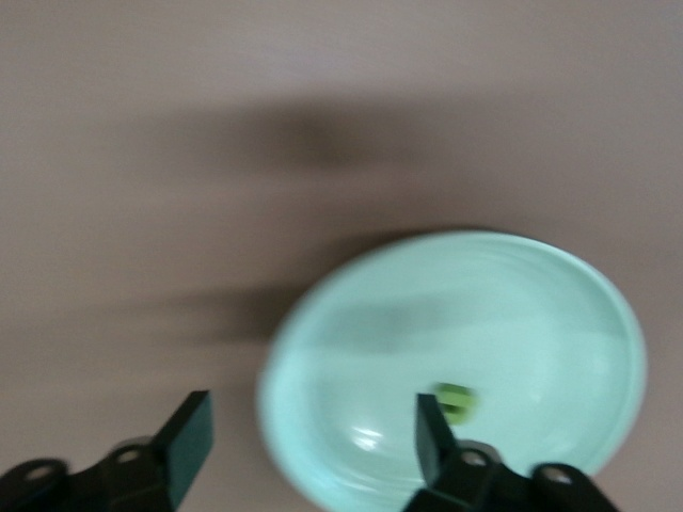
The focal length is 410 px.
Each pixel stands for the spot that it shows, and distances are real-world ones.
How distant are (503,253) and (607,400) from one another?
107 millimetres

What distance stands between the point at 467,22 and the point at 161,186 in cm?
15.5

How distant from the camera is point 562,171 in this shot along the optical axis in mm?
196

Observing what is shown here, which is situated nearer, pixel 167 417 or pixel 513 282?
pixel 513 282

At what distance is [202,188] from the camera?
19.6 centimetres

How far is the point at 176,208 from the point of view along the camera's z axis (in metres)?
0.199

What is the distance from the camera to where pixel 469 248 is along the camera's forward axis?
0.649 ft

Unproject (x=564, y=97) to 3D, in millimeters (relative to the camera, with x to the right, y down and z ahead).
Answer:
(99, -72, 184)

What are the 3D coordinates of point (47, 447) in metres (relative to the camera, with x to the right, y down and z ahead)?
(-0.183, 0.117, 0.252)

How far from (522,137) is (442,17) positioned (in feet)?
0.209

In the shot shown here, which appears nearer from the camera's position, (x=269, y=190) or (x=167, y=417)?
(x=269, y=190)

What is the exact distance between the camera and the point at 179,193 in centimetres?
19.6

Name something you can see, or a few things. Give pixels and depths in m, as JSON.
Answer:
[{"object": "green plate", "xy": [533, 310], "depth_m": 0.217}]

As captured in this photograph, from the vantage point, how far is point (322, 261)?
0.210 m

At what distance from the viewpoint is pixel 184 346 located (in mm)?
227

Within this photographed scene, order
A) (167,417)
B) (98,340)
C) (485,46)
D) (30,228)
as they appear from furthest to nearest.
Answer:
(167,417)
(98,340)
(30,228)
(485,46)

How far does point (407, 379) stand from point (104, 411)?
0.180 metres

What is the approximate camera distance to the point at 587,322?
21.2 cm
